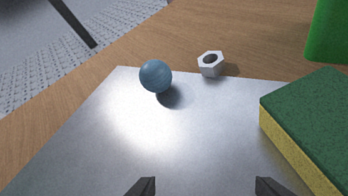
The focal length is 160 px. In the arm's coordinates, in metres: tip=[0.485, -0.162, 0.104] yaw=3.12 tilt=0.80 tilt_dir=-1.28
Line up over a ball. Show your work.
Ball: pixel (155, 76)
Where the gripper would land if lowered straight down: (214, 194)
Gap right in the picture: about -0.054 m
Gap up in the picture: about 0.125 m
Picture right, in the arm's axes = (cos(yaw), sin(yaw)) = (cos(3.12), sin(3.12)) = (-1.000, 0.022)
Picture up, in the arm's axes = (-sin(yaw), cos(yaw)) = (-0.022, -1.000)
Move = gap right * picture right + gap up * picture up = -0.054 * (-1.000, 0.022) + 0.125 * (-0.022, -1.000) = (0.051, -0.126) m
Target = tip + move = (0.485, -0.162) + (0.051, -0.126) = (0.536, -0.288) m
Length of the move = sqrt(0.051^2 + (-0.126)^2) = 0.136 m
Already lined up (within 0.02 m)? 0.136 >= 0.02, so no
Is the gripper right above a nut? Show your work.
Nut: pixel (213, 67)
Where the gripper would land if lowered straight down: (214, 194)
Gap right in the picture: about 0.014 m
Gap up in the picture: about 0.137 m
Picture right, in the arm's axes = (cos(yaw), sin(yaw)) = (cos(3.12), sin(3.12)) = (-1.000, 0.022)
Picture up, in the arm's axes = (-sin(yaw), cos(yaw)) = (-0.022, -1.000)
Move = gap right * picture right + gap up * picture up = 0.014 * (-1.000, 0.022) + 0.137 * (-0.022, -1.000) = (-0.017, -0.137) m
Target = tip + move = (0.485, -0.162) + (-0.017, -0.137) = (0.468, -0.299) m
Length of the move = sqrt((-0.017)^2 + (-0.137)^2) = 0.138 m
Lined up (within 0.02 m)? 0.138 >= 0.02, so no
